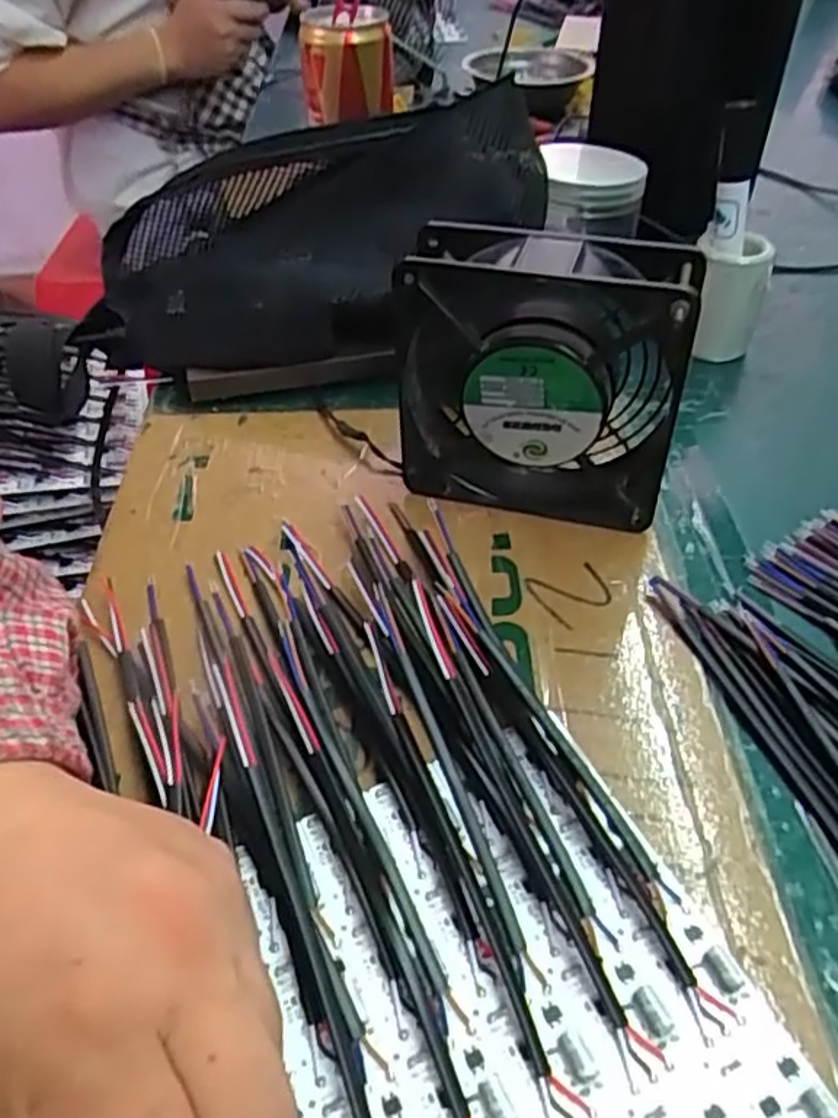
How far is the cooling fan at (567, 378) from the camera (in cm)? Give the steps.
Opposite edges: (396, 344), (693, 344)
True size ≈ 13.2 cm
Size in pixels = 693 - 396 = 297 px
Focal length ≈ 810 px
Depth = focal length · true size / size in pixels = 810 · 13.2 / 297 = 36.0 cm
